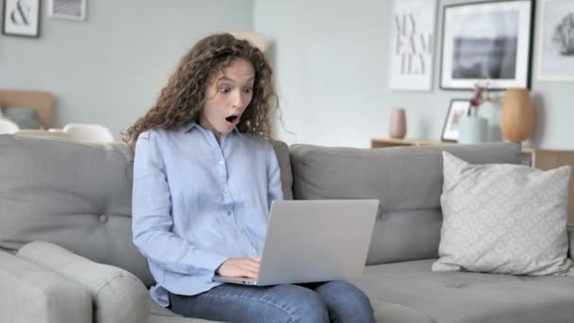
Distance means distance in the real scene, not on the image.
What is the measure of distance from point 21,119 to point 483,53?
354 cm

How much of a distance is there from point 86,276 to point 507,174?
1639mm

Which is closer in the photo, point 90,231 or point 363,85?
point 90,231

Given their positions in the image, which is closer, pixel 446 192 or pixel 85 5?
pixel 446 192

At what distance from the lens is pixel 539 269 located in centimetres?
278

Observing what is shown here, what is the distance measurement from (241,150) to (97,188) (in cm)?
41

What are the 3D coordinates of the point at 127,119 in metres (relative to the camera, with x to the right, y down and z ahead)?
(-1.43, -0.38, 7.40)

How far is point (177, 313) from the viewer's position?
2.11m

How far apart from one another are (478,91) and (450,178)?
8.31ft

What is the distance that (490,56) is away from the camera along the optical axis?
5.41m

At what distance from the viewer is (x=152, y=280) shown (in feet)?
7.78

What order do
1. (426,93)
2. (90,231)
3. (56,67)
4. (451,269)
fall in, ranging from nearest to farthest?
(90,231)
(451,269)
(426,93)
(56,67)

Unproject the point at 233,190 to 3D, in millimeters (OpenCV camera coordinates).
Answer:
(-145, 78, 2238)

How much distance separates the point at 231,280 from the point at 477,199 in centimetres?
118

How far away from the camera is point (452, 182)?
9.49ft

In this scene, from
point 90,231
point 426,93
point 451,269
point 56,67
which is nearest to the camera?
point 90,231

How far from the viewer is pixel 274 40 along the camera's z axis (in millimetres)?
7527

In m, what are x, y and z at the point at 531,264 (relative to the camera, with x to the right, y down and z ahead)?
(0.82, 0.35, 2.77)

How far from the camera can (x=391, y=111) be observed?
5.93 metres

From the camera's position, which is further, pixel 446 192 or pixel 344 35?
pixel 344 35

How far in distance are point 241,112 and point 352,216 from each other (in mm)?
471

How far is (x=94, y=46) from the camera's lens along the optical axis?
715cm

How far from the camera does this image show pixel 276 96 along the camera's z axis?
2.40 meters
